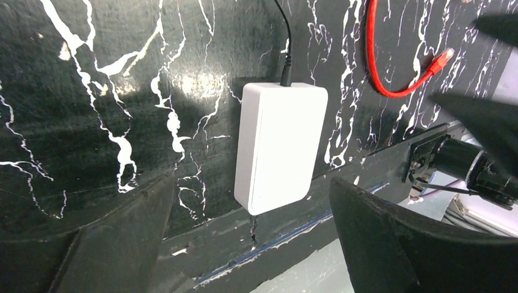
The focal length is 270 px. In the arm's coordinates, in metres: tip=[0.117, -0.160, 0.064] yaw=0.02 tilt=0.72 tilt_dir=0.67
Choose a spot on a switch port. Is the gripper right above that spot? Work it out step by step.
Switch port: pixel (284, 84)
Going straight down, the gripper lands at: (205, 144)
Offset right in the picture ≈ 0.059 m
Offset up in the picture ≈ 0.038 m
Picture right, in the arm's axes = (cos(yaw), sin(yaw)) = (cos(0.02), sin(0.02)) = (1.000, 0.020)
Picture up, in the arm's axes = (-sin(yaw), cos(yaw)) = (-0.020, 1.000)
Move = offset right · picture right + offset up · picture up = 0.059 · (1.000, 0.020) + 0.038 · (-0.020, 1.000) = (0.058, 0.039) m
Target = tip + move = (0.117, -0.160) + (0.058, 0.039) = (0.175, -0.121) m
Length of the move = √(0.058² + 0.039²) = 0.070 m
Lined up (within 0.02 m)? 0.070 ≥ 0.02, so no
